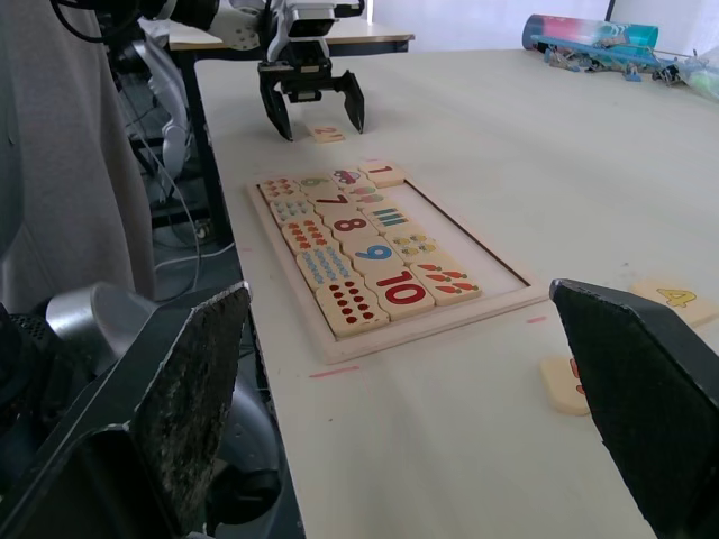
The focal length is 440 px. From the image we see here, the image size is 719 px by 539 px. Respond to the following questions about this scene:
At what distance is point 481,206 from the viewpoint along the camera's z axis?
32.1 centimetres

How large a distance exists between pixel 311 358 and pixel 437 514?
83 millimetres

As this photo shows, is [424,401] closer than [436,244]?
Yes

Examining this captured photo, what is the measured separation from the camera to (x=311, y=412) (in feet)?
0.57

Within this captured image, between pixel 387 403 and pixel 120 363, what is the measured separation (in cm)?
13.0

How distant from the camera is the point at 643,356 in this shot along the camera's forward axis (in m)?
0.07

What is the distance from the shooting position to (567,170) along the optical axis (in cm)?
37.7

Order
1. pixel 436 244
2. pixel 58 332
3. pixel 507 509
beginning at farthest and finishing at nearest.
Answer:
pixel 58 332 > pixel 436 244 > pixel 507 509

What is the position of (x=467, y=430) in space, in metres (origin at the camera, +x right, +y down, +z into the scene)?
(0.042, 0.063, 0.168)

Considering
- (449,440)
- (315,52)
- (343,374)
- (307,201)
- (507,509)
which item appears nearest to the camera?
(507,509)

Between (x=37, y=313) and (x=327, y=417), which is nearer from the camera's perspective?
(x=327, y=417)

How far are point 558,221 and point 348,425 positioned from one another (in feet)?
0.70

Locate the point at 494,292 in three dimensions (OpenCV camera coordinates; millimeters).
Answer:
(73, 13, 236)

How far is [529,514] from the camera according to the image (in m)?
0.14

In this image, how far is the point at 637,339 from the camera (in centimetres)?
7.2

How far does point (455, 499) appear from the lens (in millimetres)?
147

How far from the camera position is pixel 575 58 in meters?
0.74

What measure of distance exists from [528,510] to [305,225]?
20.2 cm

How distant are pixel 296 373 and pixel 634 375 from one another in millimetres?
142

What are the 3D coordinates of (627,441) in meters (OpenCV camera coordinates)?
(0.047, 0.030, 0.075)

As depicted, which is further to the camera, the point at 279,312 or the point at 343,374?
the point at 279,312

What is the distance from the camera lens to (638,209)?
0.32m

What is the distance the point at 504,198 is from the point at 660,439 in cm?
28.3
